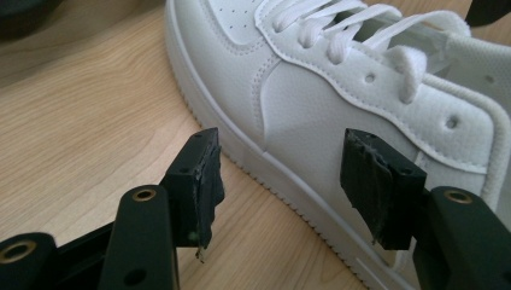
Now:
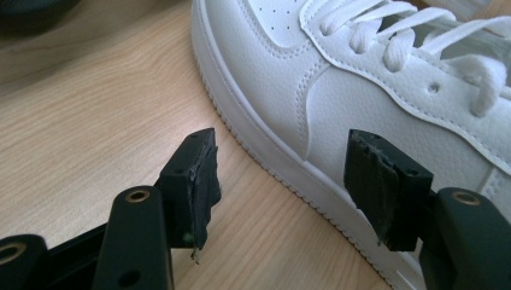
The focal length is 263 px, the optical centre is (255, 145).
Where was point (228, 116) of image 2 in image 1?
[197, 112]
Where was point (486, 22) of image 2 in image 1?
[422, 16]
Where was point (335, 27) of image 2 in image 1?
[286, 24]
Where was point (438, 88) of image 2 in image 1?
[373, 78]
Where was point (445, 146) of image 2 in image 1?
[380, 132]
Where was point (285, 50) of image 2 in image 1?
[241, 47]
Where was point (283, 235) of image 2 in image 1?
[249, 224]
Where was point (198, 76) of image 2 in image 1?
[172, 75]
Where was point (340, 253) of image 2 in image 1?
[305, 242]
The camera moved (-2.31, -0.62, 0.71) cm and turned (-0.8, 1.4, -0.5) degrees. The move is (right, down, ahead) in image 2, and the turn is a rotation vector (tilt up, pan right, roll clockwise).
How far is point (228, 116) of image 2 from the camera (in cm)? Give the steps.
Same point in image 1: (197, 112)
Lens distortion: small
Corrected for the turn = (197, 112) rotated by (0.8, -1.4, 0.5) degrees = (190, 108)
Parallax in x = 190 - 228 = -38 px
Pixels from centre = 190 - 255 = -65 px
Depth = (focal length * move right - pixels from centre * move ahead) / parallax = (263 * (-2.31) - (-65) * 0.71) / (-38) = (-607.53 - (-46.15)) / (-38) = -561.38 / (-38) = 14.8 cm
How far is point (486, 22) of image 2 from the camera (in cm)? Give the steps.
Same point in image 1: (422, 16)
Lens distortion: small
Corrected for the turn = (422, 16) rotated by (0.8, -1.4, 0.5) degrees = (415, 15)
Parallax in x = 415 - 486 = -71 px
Pixels from centre = 415 - 255 = 160 px
Depth = (focal length * move right - pixels from centre * move ahead) / parallax = (263 * (-2.31) - 160 * 0.71) / (-71) = (-607.53 - 113.6) / (-71) = -721.13 / (-71) = 10.2 cm
